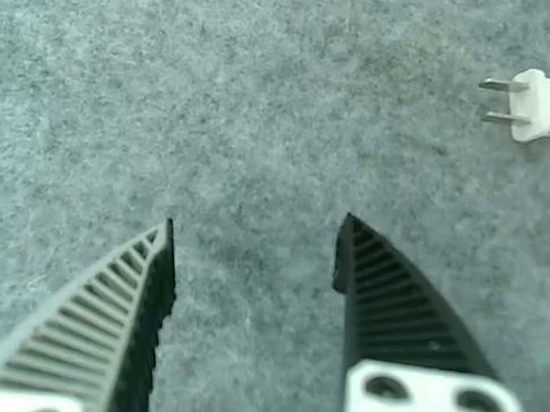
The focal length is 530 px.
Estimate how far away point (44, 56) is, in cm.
17.4
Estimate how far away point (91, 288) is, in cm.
10.1
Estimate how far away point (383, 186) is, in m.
0.179
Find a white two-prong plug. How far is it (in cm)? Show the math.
Position in the image: (547, 107)
Edges: (537, 70), (547, 136)
Size in pixels = sqrt((547 - 537)^2 + (136 - 70)^2) = 67 px
True size ≈ 2.3 cm
Depth = focal length * true size / size in pixels = 530 * 2.3 / 67 = 18.2 cm
